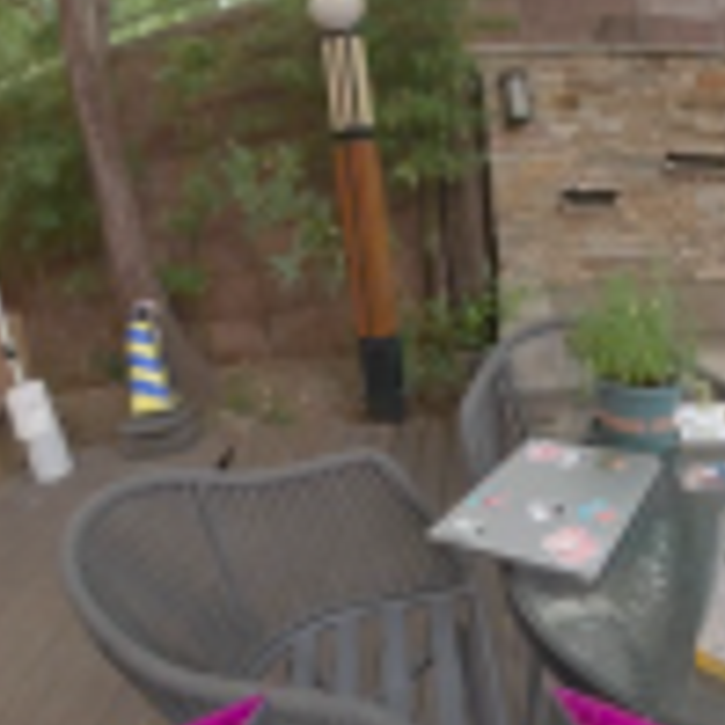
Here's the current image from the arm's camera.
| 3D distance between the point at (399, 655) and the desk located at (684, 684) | 2 ft |
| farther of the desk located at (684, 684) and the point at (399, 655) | The point at (399, 655) |
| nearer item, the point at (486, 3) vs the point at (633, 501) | The point at (633, 501) |
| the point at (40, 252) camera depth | 11 ft |
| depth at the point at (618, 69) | 11 ft |
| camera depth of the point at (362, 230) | 9 ft |
